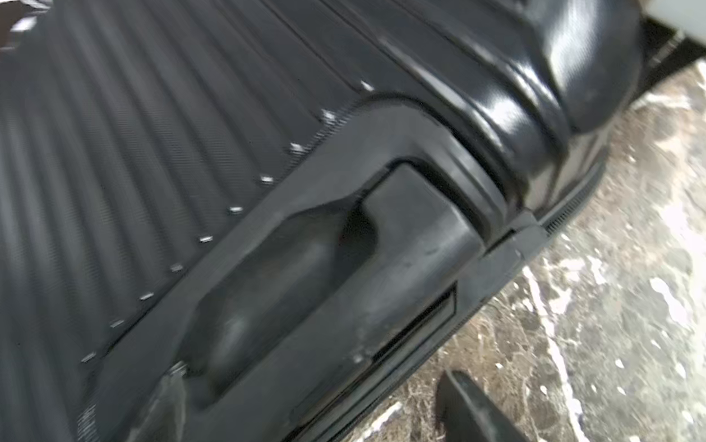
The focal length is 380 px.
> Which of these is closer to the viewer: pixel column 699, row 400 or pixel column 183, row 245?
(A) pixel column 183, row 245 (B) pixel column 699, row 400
A
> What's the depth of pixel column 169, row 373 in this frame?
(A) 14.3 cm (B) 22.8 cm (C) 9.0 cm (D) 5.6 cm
C
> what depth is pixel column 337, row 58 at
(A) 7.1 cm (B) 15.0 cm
B
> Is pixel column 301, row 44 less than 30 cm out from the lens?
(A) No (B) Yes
B
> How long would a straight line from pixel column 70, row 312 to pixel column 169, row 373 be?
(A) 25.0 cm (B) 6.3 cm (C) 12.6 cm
C
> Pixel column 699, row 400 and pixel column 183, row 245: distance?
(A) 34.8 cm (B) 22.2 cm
A
